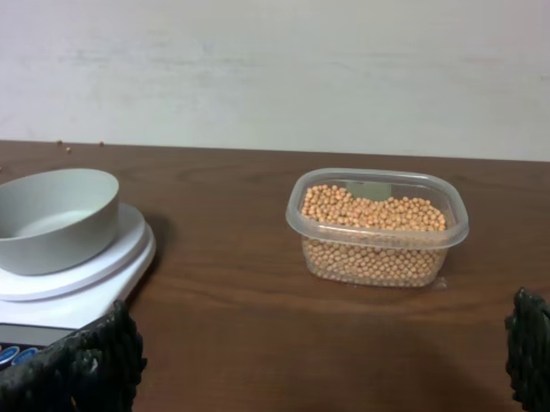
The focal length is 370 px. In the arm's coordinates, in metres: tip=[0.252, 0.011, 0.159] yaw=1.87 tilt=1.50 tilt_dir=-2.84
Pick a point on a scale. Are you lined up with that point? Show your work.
Scale: at (16, 311)
Going straight down, the gripper lands: below the picture
Gap right in the picture: about -0.236 m
Gap up in the picture: about 0.145 m
Picture right, in the arm's axes = (cos(yaw), sin(yaw)) = (cos(1.87), sin(1.87)) = (-0.295, 0.956)
Picture up, in the arm's axes = (-sin(yaw), cos(yaw)) = (-0.956, -0.295)
Move = gap right * picture right + gap up * picture up = -0.236 * (-0.295, 0.956) + 0.145 * (-0.956, -0.295) = (-0.069, -0.268) m
New position = tip + move = (0.252, 0.011) + (-0.069, -0.268) = (0.183, -0.257) m
Distance to move = sqrt((-0.069)^2 + (-0.268)^2) = 0.277 m
Lined up (within 0.02 m)? 0.277 >= 0.02, so no
